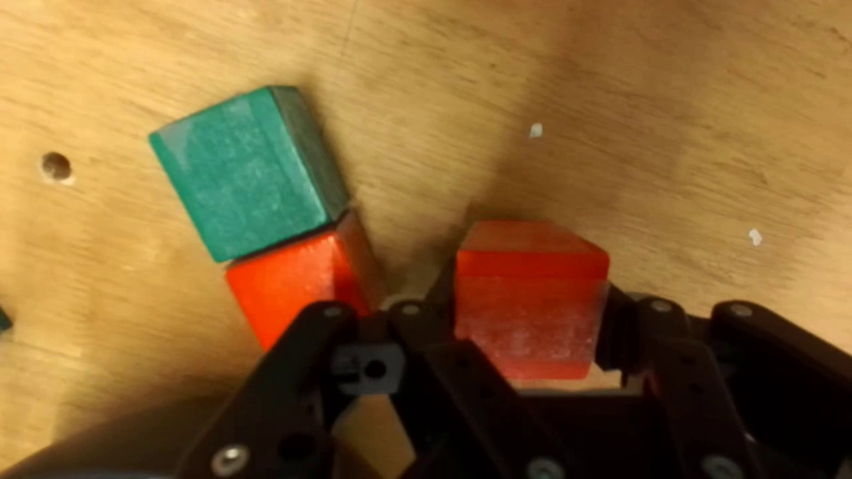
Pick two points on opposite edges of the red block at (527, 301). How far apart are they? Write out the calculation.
Real size ≈ 4.0 cm
Opposite edges: (454, 298), (605, 305)
Apparent size = √((605 − 454)² + (305 − 298)²) = 151 px
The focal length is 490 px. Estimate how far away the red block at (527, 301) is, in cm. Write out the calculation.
Depth = focal length × real size ÷ apparent size = 490 × 4.0 ÷ 151 = 13.0 cm
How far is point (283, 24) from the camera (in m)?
0.147
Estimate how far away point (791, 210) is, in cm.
16.1
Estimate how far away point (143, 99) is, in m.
0.154
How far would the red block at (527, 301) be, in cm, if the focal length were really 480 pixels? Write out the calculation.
Depth = focal length × real size ÷ apparent size = 480 × 4.0 ÷ 151 = 12.7 cm
